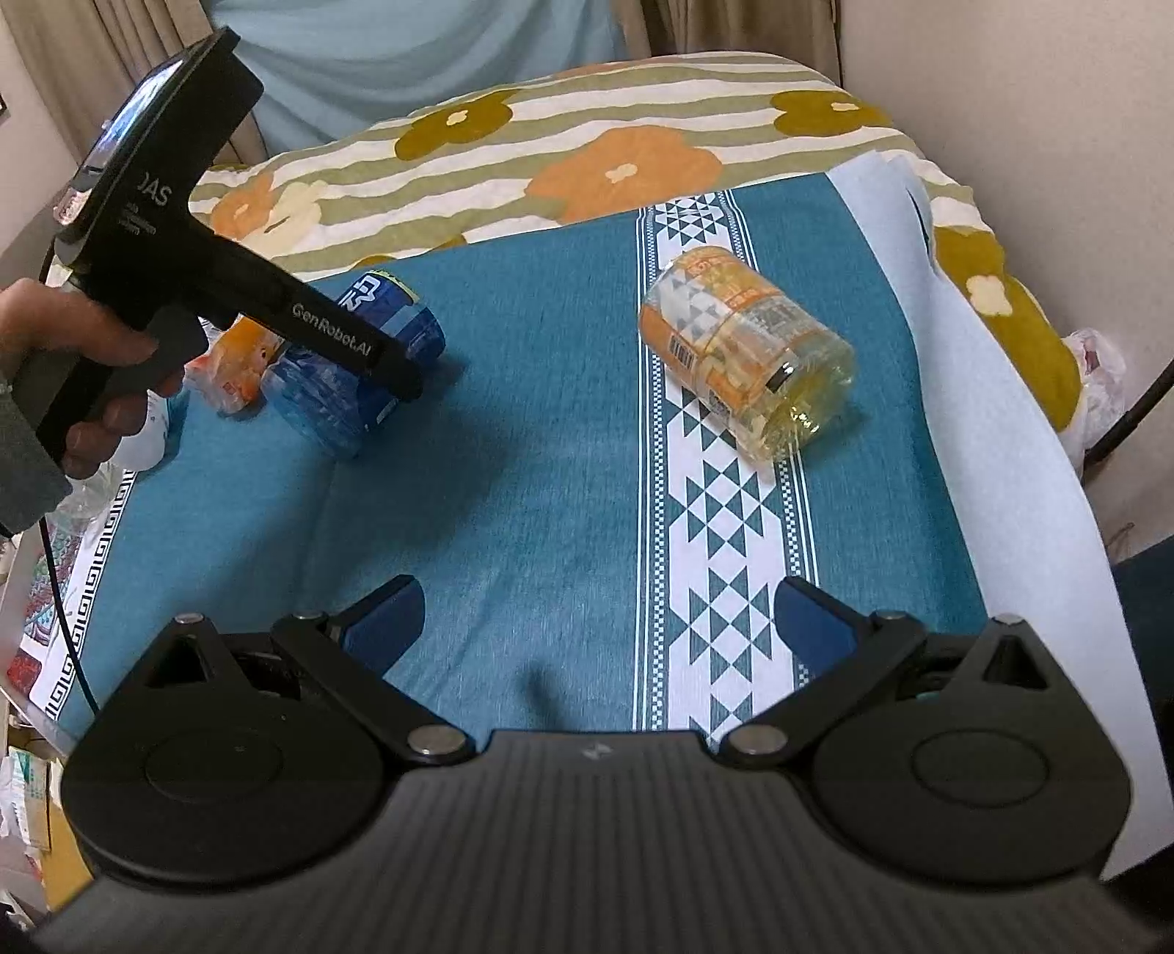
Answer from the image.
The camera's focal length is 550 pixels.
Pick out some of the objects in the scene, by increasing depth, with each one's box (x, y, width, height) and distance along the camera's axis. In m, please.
clear orange-labeled plastic jar: [639, 246, 217, 215], 0.184 m
teal patterned tablecloth: [84, 175, 901, 564], 0.223 m
orange plastic package: [185, 317, 99, 98], 0.296 m
floral striped bedspread: [192, 53, 888, 377], 0.800 m
beige curtain: [613, 0, 228, 83], 0.990 m
light blue curtain: [205, 0, 421, 154], 1.172 m

